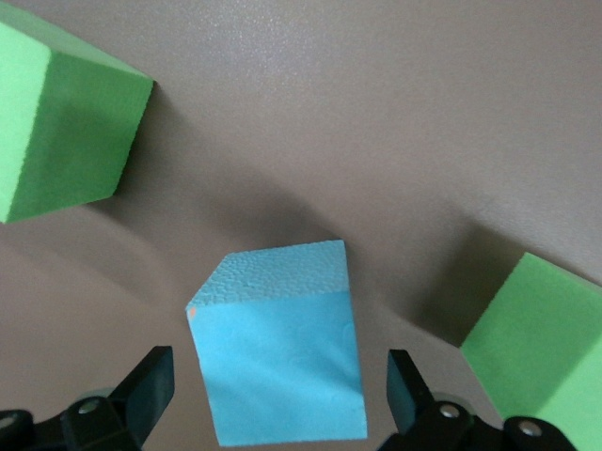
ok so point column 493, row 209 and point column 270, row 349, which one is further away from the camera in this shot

Point column 493, row 209.

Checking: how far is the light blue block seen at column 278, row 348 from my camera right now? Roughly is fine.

0.13 metres.

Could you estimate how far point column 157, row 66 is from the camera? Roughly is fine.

0.16 metres.

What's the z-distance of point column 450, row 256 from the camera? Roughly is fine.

0.18 metres.

